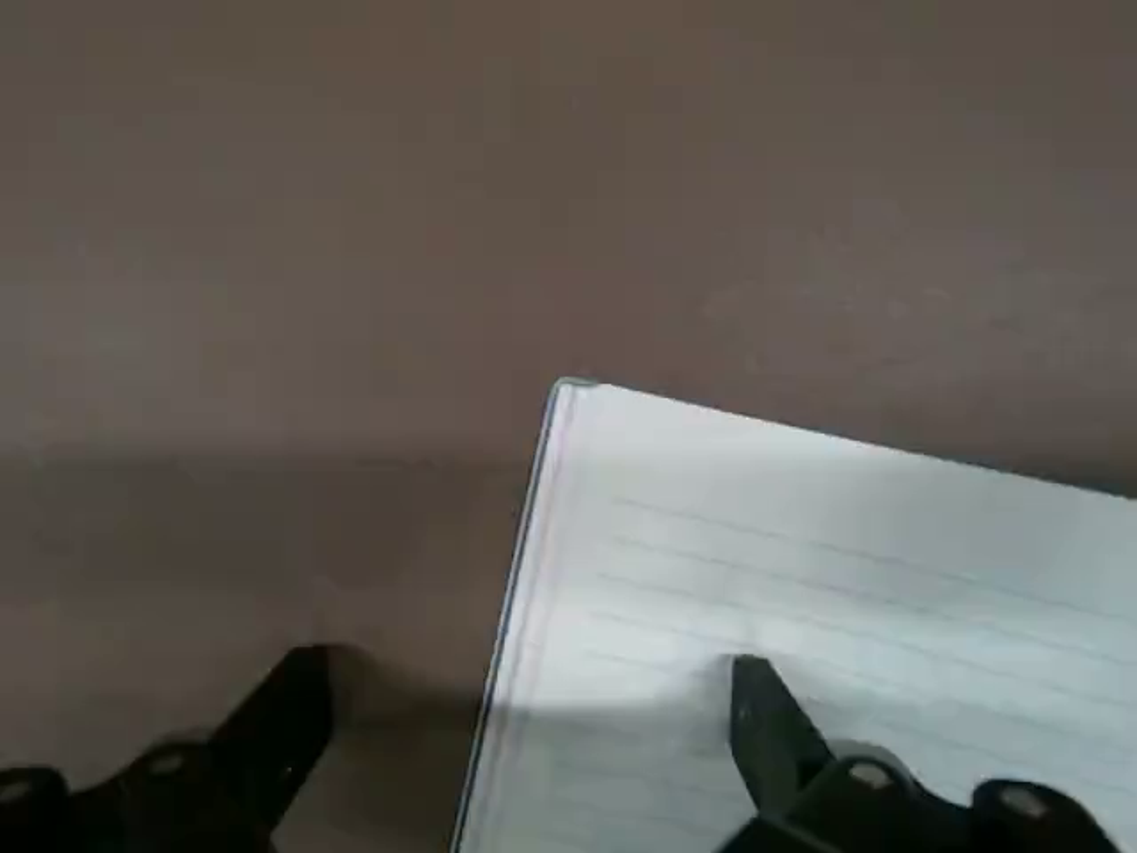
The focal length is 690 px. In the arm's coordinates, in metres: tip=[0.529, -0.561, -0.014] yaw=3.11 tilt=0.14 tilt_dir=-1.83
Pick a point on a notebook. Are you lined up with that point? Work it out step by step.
Notebook: at (942, 608)
Going straight down, the gripper lands at: (535, 659)
Gap right in the picture ~ 0.083 m
Gap up in the picture ~ 0.015 m
Picture right, in the arm's axes = (cos(yaw), sin(yaw)) = (cos(3.11), sin(3.11)) = (-1.000, 0.032)
Picture up, in the arm's axes = (-sin(yaw), cos(yaw)) = (-0.032, -1.000)
Move = gap right * picture right + gap up * picture up = 0.083 * (-1.000, 0.032) + 0.015 * (-0.032, -1.000) = (-0.083, -0.012) m
Target = tip + move = (0.529, -0.561) + (-0.083, -0.012) = (0.446, -0.573) m
Distance to move = sqrt((-0.083)**2 + (-0.012)**2) = 0.084 m
Lined up (within 0.02 m)? 0.084 >= 0.02, so no
